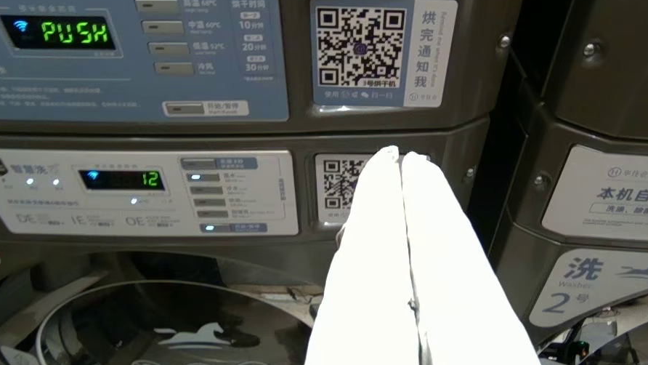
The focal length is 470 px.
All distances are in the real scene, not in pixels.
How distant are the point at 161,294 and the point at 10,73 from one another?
0.33m

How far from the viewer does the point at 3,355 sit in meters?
0.69

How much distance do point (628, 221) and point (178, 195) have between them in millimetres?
418

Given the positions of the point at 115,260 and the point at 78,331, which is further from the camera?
the point at 78,331

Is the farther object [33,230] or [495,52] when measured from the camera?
[33,230]

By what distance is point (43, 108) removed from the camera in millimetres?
375

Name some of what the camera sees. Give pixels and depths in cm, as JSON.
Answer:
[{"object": "green display", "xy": [76, 32], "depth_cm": 33.3}]

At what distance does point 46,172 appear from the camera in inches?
16.63

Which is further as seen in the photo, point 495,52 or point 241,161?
point 241,161

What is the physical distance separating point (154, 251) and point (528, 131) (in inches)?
16.05

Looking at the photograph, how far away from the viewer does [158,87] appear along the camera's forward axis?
356mm

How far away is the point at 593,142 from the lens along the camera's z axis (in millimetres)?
387

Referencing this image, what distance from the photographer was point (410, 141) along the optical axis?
0.40 m

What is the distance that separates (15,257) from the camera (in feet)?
1.68

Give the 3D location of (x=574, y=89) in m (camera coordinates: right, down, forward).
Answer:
(0.202, -0.075, 0.372)

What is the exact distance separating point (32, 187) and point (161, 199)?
113 millimetres

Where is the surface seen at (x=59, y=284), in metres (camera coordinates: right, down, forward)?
(-0.310, 0.121, 0.581)

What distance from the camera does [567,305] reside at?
20.83 inches
